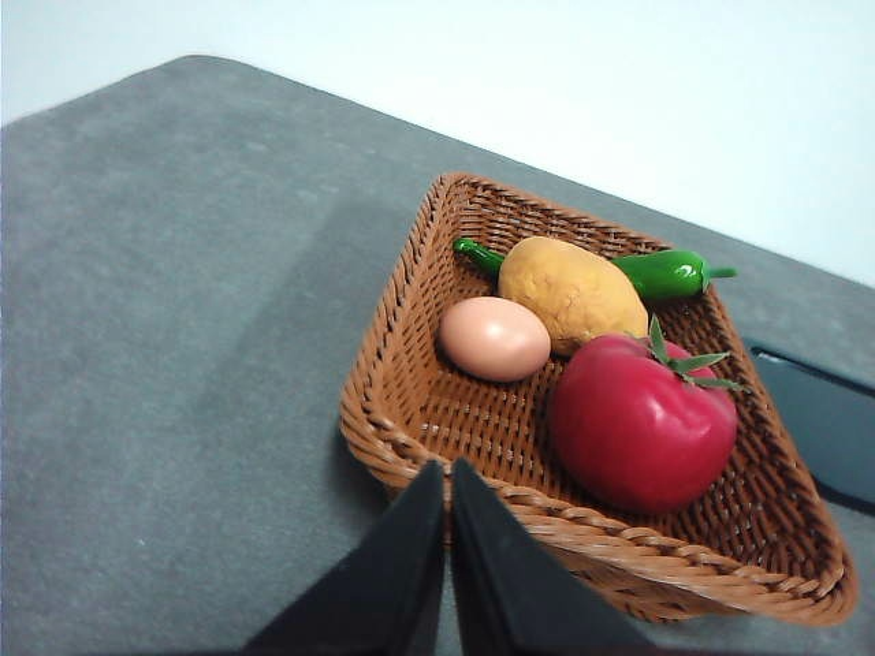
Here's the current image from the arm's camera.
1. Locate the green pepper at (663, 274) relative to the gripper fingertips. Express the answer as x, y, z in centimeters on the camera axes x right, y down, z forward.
(13.6, -6.4, 27.1)
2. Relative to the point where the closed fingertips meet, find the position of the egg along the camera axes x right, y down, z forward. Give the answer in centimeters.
(2.4, -2.4, 18.6)
